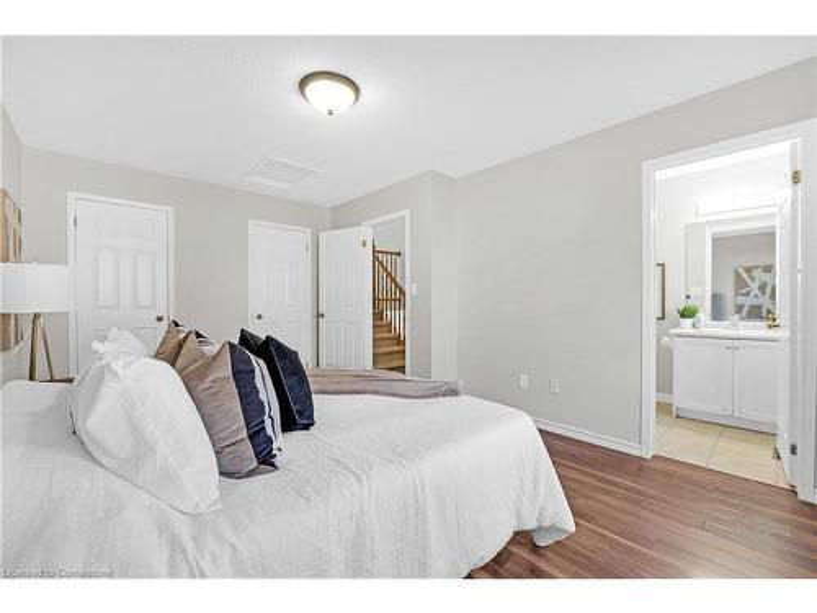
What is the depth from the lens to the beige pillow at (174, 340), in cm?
157.5
